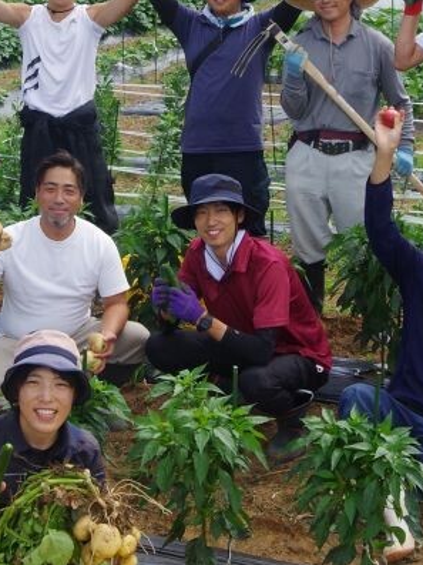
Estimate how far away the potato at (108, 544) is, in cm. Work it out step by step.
Endpoints: (105, 523), (105, 560)
Physical size ≈ 9.7 cm
Apparent size = 560 - 523 = 37 px
Focal length ≈ 1270 px
Distance from the camera = focal length × physical size / apparent size = 1270 × 9.7 / 37 = 332.9 cm
